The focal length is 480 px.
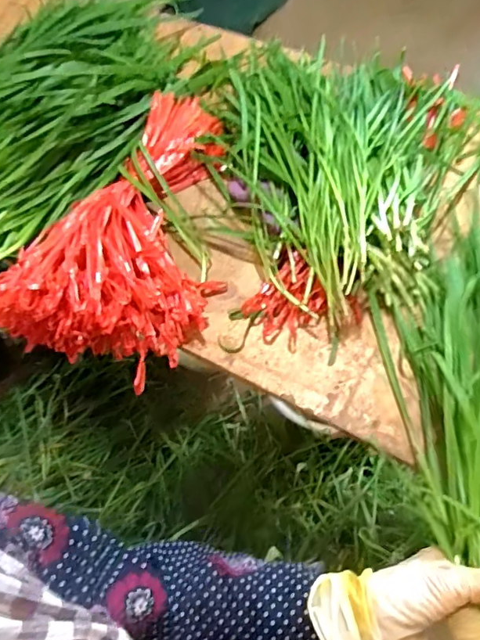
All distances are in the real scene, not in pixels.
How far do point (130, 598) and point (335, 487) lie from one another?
59.0cm

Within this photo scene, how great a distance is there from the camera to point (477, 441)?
1.174ft

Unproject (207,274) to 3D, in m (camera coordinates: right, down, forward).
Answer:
(-0.035, -0.048, 0.545)

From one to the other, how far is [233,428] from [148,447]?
191mm

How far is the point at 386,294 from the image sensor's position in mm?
481

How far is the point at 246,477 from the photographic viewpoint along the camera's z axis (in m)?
0.982

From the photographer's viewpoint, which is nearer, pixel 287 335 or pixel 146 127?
pixel 287 335

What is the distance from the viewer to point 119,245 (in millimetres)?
525

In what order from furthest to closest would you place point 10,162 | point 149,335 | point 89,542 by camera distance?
point 10,162
point 149,335
point 89,542

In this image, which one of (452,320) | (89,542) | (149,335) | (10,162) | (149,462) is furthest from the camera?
(149,462)

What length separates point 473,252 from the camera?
0.507m

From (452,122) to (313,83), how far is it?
0.178 m

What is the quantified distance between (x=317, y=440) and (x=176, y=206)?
59.4cm

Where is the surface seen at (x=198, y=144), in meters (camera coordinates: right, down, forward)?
(-0.047, -0.204, 0.592)

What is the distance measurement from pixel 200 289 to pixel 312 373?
15.1 cm

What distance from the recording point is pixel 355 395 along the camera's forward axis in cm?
46.1

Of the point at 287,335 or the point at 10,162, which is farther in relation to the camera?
the point at 10,162

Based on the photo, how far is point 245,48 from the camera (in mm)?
706

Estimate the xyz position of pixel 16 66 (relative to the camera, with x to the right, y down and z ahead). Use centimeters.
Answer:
(-27.0, -30.4, 63.0)

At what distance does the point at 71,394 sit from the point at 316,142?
741 millimetres

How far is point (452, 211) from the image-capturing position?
21.56 inches

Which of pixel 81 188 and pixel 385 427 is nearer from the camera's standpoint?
pixel 385 427

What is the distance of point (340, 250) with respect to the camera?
464 mm
